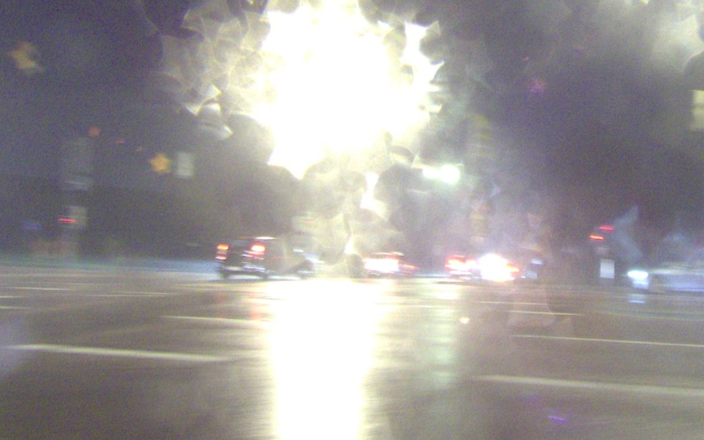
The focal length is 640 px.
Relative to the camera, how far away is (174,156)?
3630 centimetres

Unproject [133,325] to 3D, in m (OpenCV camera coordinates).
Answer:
(-3.19, 1.51, 9.95)

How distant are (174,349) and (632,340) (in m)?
6.24

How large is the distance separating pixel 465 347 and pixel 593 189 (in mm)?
34175

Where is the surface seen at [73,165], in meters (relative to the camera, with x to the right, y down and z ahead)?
(-15.68, -2.93, 38.88)

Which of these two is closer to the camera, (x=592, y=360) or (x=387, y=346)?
(x=592, y=360)

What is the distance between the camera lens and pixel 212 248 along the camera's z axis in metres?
21.2

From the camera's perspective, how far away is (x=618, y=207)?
129 feet

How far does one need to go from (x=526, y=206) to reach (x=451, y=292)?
32829mm

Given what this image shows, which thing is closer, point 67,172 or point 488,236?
point 488,236

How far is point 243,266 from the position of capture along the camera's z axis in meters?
21.1

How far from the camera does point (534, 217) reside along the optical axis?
4609 cm

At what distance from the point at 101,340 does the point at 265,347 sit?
2195mm

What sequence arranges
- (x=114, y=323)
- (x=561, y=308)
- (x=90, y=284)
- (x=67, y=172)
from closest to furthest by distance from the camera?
1. (x=114, y=323)
2. (x=561, y=308)
3. (x=90, y=284)
4. (x=67, y=172)

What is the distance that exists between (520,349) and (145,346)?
4.66 meters

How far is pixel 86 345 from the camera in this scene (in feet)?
27.3

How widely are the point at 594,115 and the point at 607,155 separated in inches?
310

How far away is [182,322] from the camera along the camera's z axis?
34.0 ft

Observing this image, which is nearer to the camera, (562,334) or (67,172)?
(562,334)

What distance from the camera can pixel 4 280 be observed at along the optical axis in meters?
17.6

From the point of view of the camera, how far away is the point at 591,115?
46297mm

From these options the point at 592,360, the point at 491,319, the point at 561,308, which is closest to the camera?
the point at 592,360

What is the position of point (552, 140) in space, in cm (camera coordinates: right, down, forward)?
(1564, -593, 4860)
